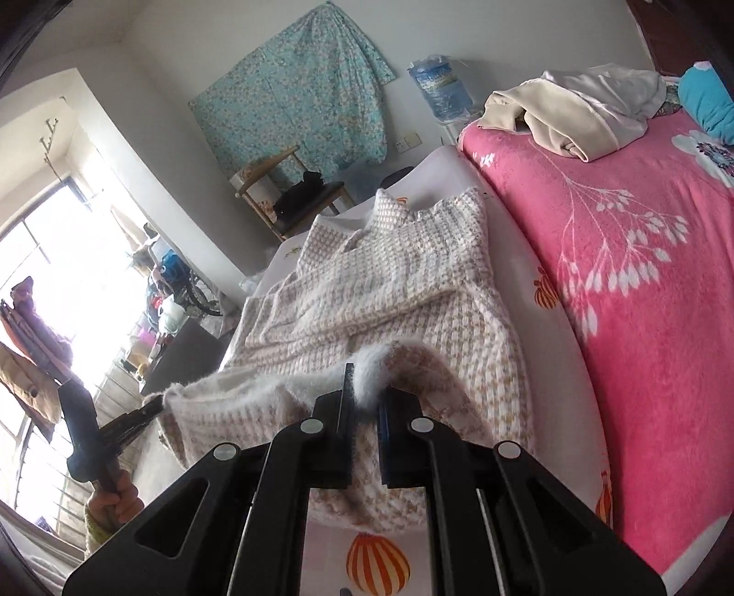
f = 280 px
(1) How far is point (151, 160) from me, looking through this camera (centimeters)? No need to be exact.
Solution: 115
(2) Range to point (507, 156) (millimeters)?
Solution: 374
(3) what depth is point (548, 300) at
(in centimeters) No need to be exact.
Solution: 22
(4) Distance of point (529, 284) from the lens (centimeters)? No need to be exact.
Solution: 24
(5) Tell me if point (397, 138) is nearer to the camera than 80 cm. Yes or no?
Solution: no
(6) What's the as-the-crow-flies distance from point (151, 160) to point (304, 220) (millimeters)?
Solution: 1084
